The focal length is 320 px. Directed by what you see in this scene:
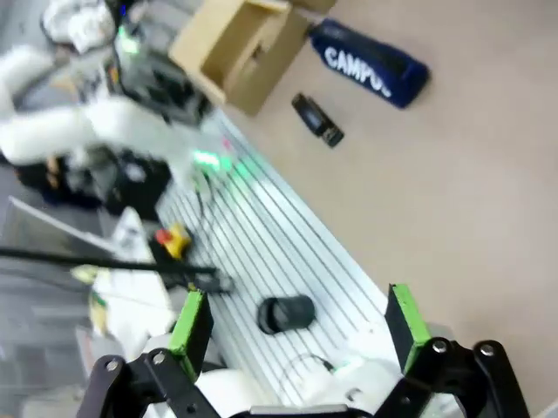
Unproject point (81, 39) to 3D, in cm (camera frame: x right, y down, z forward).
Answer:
(-57.5, -51.5, 69.6)

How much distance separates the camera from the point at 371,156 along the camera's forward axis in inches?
18.37

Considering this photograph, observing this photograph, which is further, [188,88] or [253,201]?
[188,88]

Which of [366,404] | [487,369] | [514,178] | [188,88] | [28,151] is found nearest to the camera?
[487,369]

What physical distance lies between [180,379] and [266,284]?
26.72 inches

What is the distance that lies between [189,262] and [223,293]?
206 millimetres

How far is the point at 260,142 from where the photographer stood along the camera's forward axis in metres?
0.637

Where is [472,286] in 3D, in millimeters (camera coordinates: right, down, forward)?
(244, 88, 344)

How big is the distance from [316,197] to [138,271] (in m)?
0.364

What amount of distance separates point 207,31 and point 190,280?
2.269 feet

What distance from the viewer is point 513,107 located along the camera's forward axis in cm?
32.6

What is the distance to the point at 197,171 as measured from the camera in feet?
2.985

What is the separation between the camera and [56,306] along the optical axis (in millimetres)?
2111

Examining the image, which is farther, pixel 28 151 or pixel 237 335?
pixel 237 335

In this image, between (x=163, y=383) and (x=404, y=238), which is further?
(x=404, y=238)

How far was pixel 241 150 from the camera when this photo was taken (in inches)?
34.99

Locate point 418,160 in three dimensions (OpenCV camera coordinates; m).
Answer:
(0.198, -0.079, 0.416)

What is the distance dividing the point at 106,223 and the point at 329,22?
3.558 metres

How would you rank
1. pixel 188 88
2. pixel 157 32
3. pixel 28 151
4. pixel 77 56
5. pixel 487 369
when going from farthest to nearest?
pixel 188 88 → pixel 157 32 → pixel 77 56 → pixel 28 151 → pixel 487 369

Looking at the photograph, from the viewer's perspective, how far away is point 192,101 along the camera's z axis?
267.8 cm

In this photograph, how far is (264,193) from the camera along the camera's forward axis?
2.640 feet

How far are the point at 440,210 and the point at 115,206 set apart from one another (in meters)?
2.459

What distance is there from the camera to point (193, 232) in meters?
0.971
